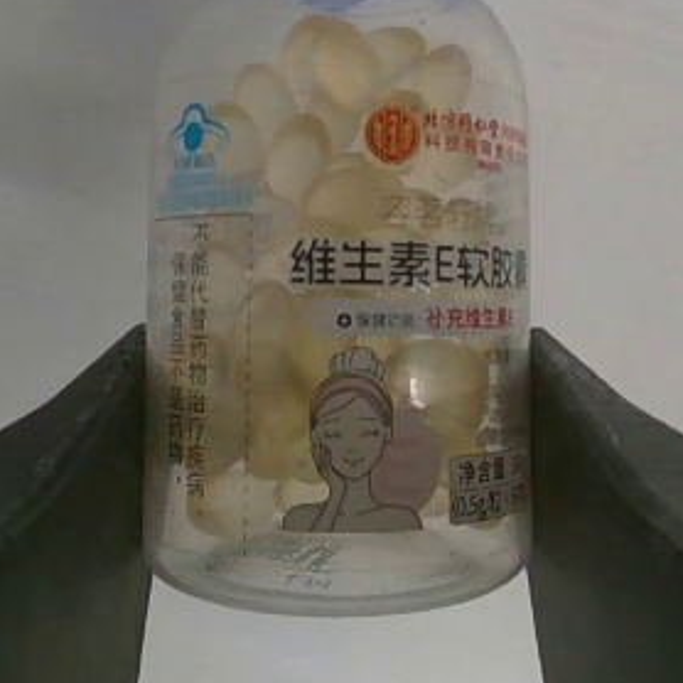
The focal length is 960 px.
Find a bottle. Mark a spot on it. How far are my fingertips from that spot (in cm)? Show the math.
Where the fingertips would meet: at (347, 343), depth ≈ 14.9 cm
Bottle: at (342, 428), depth ≈ 10.5 cm
Forward = object depth - fingertip depth = 10.5 - 14.9 = -4.4 cm
Right of the fingertips ≈ 0.0 cm
Down from the fingertips ≈ 0.4 cm
Total distance = √(forward² + right² + down²) = √((-4.4)² + 0.0² + 0.4²) = 4.4 cm
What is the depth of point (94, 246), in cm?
20.8
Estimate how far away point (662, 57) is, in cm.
17.7
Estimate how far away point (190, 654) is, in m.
0.278
